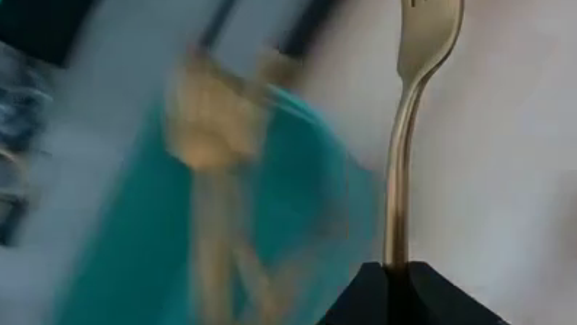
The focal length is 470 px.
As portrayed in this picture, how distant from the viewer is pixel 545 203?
8.51 inches

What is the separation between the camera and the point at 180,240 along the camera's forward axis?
344 mm

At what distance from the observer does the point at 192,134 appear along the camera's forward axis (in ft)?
0.869

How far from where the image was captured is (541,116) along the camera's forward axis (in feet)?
0.754

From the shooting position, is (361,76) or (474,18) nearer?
(474,18)

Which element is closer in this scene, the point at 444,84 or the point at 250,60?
the point at 444,84

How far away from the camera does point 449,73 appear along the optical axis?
0.883 ft

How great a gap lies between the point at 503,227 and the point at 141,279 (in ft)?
0.799

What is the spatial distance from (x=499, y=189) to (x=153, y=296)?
0.815 feet

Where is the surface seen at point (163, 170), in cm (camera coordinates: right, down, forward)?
(-7.9, 0.6, 31.9)

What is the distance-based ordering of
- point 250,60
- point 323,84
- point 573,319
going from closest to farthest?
1. point 573,319
2. point 323,84
3. point 250,60

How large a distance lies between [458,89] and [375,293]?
20.7cm

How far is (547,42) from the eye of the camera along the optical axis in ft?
0.784

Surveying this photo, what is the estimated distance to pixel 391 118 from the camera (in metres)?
0.284

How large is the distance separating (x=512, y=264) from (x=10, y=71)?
109.97 inches

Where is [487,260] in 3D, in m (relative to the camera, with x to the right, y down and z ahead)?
(0.101, 0.050, 0.226)

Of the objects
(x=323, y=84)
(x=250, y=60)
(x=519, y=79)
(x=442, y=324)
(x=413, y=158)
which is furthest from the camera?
(x=250, y=60)

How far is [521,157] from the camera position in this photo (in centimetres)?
23.0

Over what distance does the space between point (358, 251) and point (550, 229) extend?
106 millimetres

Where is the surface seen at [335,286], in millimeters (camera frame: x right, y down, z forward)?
(27, 72, 266)

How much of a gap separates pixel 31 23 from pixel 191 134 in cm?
247.7

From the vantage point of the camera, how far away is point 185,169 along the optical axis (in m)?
0.325

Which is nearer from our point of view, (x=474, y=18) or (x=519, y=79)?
(x=519, y=79)
